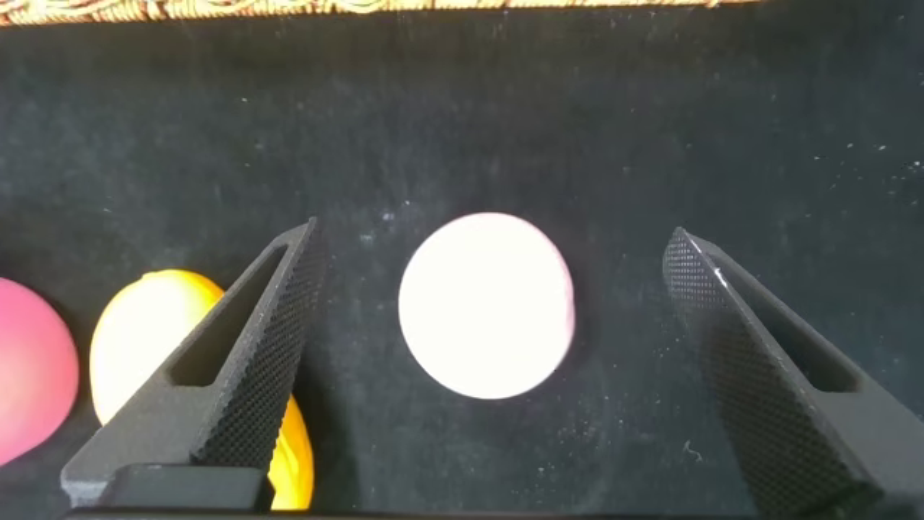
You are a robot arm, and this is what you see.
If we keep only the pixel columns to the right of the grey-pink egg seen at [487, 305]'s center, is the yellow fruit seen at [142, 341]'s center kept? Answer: no
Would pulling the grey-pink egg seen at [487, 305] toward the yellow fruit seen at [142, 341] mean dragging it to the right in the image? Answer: no
